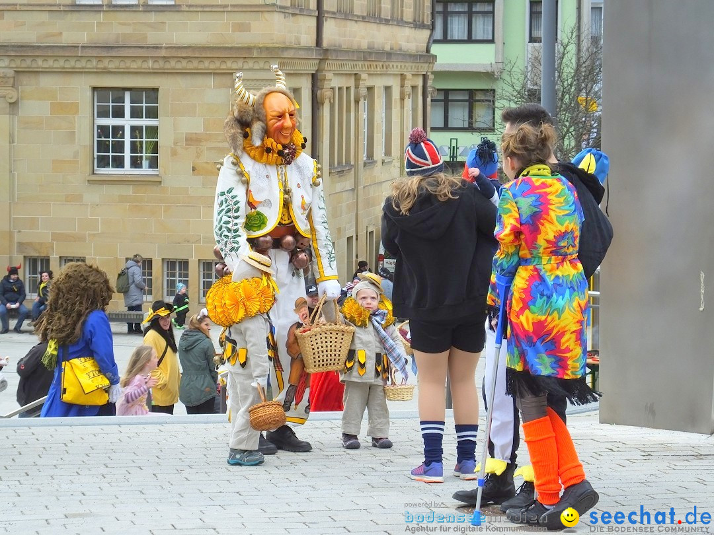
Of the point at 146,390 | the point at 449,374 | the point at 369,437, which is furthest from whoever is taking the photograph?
the point at 146,390

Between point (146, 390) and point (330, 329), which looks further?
point (146, 390)

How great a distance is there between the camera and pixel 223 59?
28.0m

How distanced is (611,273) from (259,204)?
222cm

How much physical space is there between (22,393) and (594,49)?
80.3 feet

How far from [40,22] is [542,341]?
24.5 metres

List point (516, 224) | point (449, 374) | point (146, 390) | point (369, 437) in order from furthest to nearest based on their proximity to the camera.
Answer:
1. point (146, 390)
2. point (369, 437)
3. point (449, 374)
4. point (516, 224)

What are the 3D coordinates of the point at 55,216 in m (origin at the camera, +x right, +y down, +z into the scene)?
(-6.48, -1.10, 28.59)

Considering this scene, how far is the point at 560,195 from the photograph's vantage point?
586 cm

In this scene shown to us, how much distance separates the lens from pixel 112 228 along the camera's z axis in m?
28.4

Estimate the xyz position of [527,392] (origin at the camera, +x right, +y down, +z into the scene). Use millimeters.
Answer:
(763, 556, 5926)

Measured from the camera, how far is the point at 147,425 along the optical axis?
348 inches

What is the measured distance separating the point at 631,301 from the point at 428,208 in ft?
6.56

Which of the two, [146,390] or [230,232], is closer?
[230,232]

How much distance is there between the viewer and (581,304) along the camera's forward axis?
5891 millimetres

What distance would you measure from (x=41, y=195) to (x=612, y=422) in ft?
72.5

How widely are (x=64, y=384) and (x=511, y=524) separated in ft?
13.2

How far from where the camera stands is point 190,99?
1102 inches

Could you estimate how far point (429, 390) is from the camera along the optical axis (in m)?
6.94

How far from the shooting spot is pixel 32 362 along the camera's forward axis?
10594 mm

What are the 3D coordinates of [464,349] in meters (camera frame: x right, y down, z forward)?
(0.56, 0.43, 6.95)

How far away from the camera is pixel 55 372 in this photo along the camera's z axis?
9352 millimetres
